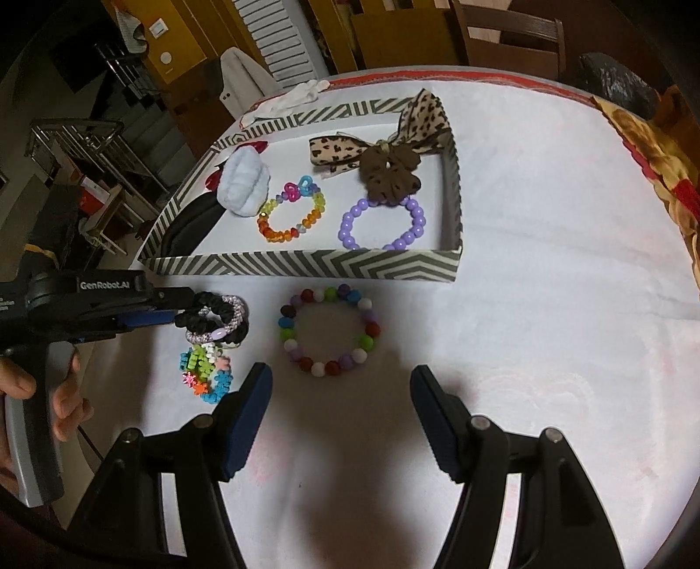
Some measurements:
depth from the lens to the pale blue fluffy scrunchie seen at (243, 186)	23.5cm
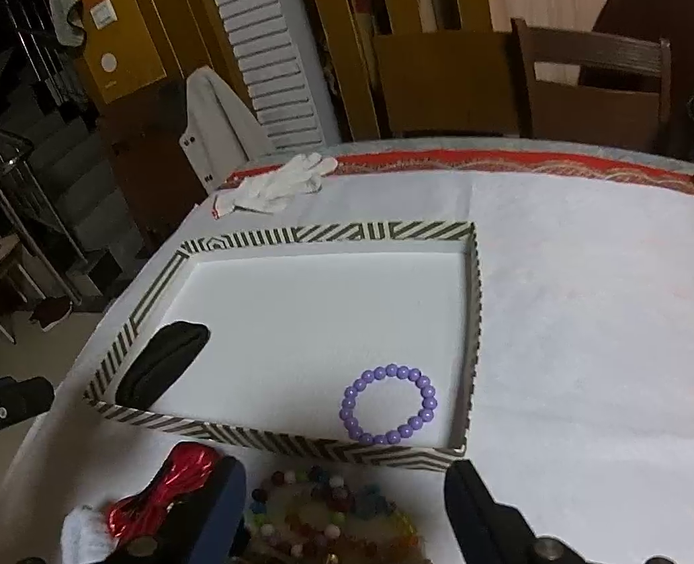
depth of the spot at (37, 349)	185.0cm
